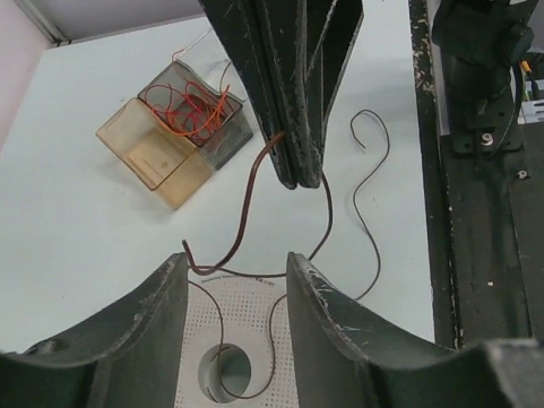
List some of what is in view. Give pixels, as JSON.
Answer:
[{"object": "cable", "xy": [244, 211]}]

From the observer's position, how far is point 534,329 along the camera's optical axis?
425mm

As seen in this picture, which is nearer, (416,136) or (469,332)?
(469,332)

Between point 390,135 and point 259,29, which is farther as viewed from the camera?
point 390,135

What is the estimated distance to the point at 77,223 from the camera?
635 millimetres

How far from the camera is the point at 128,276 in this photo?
22.41 inches

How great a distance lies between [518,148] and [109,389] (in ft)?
1.79

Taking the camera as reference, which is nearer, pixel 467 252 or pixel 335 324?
pixel 335 324

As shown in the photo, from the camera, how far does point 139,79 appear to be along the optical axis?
2.471 feet

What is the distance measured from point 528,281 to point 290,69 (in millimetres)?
404

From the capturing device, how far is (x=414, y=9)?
664mm

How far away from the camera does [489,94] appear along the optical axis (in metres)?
0.53

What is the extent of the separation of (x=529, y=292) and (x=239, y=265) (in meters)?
0.30

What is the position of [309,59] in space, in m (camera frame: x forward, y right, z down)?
(0.157, 0.013, -0.051)

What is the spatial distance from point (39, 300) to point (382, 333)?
0.62 meters

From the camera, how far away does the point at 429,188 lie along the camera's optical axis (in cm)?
52.8

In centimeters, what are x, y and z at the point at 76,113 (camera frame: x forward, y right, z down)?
(75.6, -34.5, -15.9)

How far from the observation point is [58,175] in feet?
2.28
